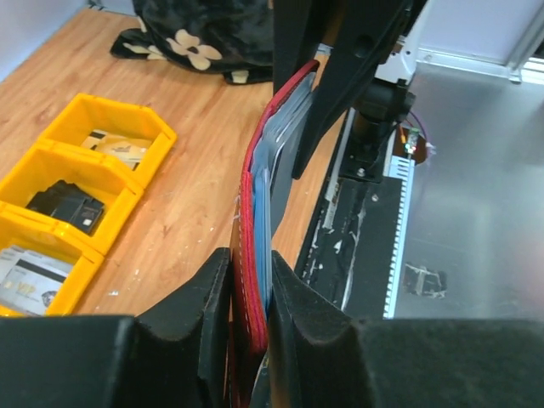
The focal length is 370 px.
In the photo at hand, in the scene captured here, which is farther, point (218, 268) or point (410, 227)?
point (410, 227)

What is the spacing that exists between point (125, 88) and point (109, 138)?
15.0 centimetres

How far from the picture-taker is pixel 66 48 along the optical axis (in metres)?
0.80

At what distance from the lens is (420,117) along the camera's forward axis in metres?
0.71

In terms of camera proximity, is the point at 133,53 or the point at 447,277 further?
the point at 133,53

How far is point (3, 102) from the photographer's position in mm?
702

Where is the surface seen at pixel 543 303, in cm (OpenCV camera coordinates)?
(36.6, 13.4, 51.2)

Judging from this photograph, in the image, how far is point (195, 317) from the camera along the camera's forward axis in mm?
77

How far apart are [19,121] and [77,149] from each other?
250mm

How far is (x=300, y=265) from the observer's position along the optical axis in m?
0.53

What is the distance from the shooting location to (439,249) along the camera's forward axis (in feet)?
1.81

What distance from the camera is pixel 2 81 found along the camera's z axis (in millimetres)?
737

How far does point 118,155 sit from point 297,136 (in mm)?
519

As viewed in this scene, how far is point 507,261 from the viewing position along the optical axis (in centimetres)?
54.5

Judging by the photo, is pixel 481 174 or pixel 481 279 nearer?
pixel 481 279

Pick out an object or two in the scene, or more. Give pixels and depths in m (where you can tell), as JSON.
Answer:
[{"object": "card holder", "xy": [250, 229], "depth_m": 0.110}, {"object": "tan card", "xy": [112, 146]}]

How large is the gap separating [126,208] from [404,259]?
41.4 cm

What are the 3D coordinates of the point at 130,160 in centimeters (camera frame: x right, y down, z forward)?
(-24.1, -7.4, 61.0)
